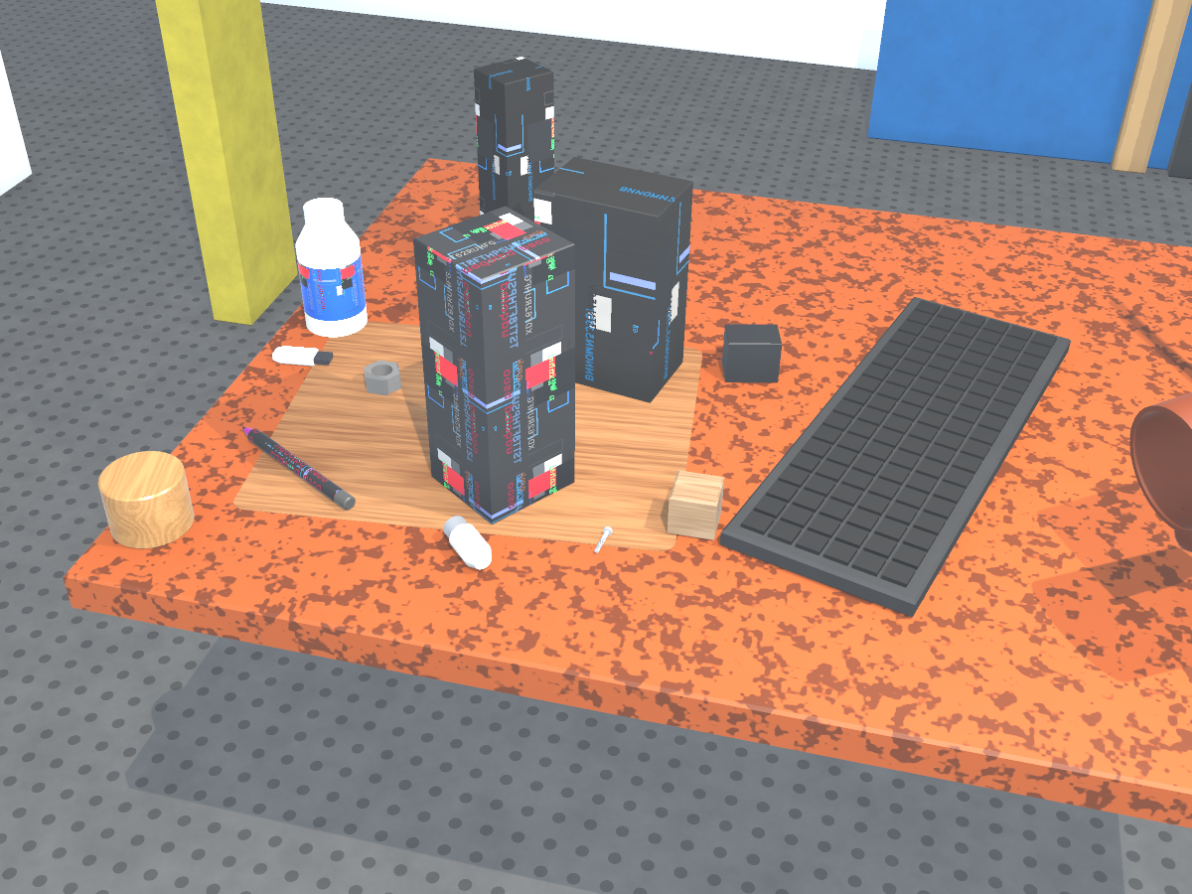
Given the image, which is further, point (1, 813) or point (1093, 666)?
point (1, 813)

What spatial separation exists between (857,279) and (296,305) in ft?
5.135

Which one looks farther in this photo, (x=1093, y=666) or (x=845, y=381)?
(x=845, y=381)

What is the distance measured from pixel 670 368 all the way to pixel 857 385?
0.461 feet

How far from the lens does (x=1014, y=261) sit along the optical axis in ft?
3.850

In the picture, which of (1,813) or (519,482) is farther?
(1,813)

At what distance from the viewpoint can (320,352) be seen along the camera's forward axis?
3.364ft

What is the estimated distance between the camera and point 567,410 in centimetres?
86.4

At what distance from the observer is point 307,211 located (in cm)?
100.9

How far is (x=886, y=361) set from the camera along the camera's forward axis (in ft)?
3.296

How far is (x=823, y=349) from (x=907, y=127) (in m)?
2.249

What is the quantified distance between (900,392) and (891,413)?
0.025m

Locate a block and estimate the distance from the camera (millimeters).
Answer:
[751, 353], 993 millimeters

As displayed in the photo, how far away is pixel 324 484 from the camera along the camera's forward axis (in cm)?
88.5

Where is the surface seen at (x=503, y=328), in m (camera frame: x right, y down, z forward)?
(-0.056, -0.071, 0.790)

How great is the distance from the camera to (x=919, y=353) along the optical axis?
3.329 ft

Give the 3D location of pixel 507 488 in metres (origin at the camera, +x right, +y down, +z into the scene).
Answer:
(-0.058, 0.027, 0.859)

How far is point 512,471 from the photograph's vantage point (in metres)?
0.855
